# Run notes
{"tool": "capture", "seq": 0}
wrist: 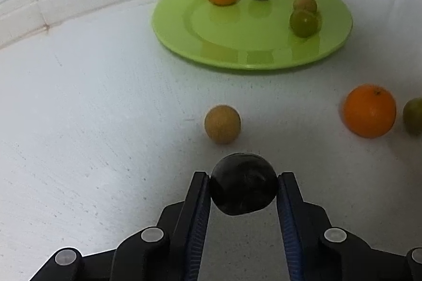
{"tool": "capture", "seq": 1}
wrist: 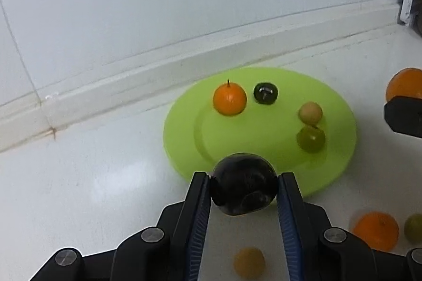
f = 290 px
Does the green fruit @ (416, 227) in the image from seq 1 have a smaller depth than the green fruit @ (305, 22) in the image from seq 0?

Yep.

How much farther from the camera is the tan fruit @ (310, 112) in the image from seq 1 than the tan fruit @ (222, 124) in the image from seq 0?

13.4cm.

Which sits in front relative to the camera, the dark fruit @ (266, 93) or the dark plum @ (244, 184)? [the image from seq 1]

The dark plum.

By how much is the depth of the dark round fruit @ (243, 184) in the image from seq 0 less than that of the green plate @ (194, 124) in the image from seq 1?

22.6cm.

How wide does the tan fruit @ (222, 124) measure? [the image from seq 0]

2.5cm.

